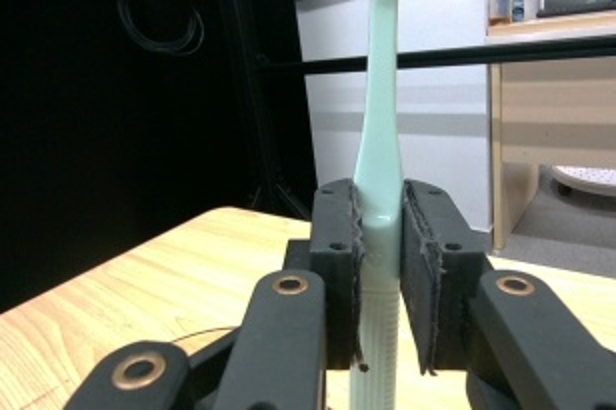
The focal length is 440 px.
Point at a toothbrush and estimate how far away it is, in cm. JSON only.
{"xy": [379, 151], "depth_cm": 10.1}
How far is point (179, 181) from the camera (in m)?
1.402
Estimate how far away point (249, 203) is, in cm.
158.6
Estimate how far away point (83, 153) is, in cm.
116.5
